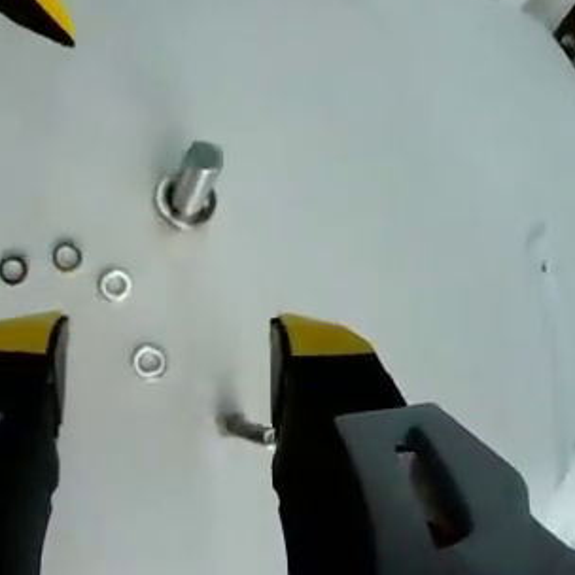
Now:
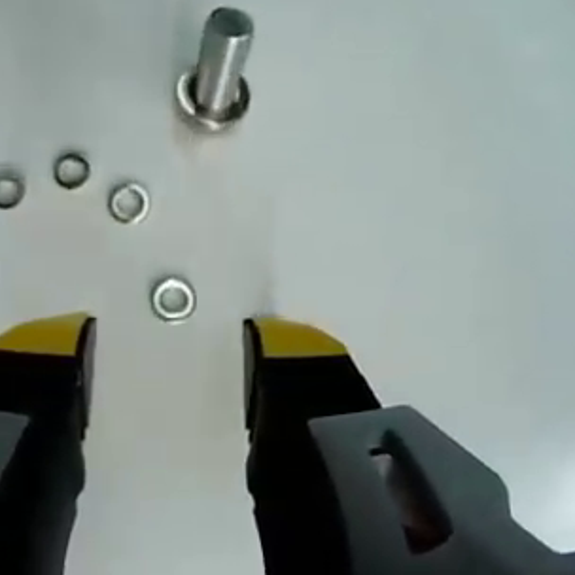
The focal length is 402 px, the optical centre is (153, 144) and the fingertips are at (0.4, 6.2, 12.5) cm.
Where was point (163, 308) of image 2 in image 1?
[140, 368]
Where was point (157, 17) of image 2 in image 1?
[141, 123]
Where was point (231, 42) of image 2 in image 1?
[204, 173]
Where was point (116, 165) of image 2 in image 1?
[104, 254]
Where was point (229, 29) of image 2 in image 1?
[203, 161]
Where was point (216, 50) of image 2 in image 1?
[193, 177]
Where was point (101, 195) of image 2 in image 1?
[91, 278]
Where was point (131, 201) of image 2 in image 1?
[116, 284]
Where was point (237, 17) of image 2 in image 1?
[211, 151]
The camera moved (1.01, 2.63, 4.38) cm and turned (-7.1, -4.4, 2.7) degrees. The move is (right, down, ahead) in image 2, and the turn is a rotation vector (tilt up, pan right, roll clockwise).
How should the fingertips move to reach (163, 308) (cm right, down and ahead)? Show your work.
Same point in image 1: (140, 368)
Lens distortion: large, but it mostly cancels out here
With the camera's turn undone = (140, 368) rotated by (7.1, 4.4, -2.7) degrees = (180, 307)
Shift in x = 180 − 163 = 17 px
Pixels from centre = 180 − 153 = 27 px
Depth = (focal length × move right − pixels from centre × move ahead) ÷ shift = (402 × 1.01 − 27 × 4.38) ÷ 17 = (406.02 − 118.26) ÷ 17 = 287.76 ÷ 17 = 16.9 cm
Right of the camera ≈ 0.4 cm
Down from the camera ≈ 7.3 cm
Offset = (right, down, depth) − fingertips = (0.4, 7.3, 16.9) − (0.4, 6.2, 12.5) = (0.0, 1.1, 4.4) cm
Is that point where the fingertips would close? no
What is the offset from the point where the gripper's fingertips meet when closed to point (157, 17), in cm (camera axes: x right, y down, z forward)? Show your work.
Same point in image 1: (141, 123)
Lens distortion: too large to triangulate
Estimated depth ≈ 23.5 cm
Right of the camera ≈ 0.3 cm
Down from the camera ≈ -7.7 cm
Offset = (right, down, depth) − fingertips = (0.3, -7.7, 23.5) − (0.4, 6.2, 12.5) = (-0.1, -13.9, 11.0) cm
Is that point where the fingertips would close? no
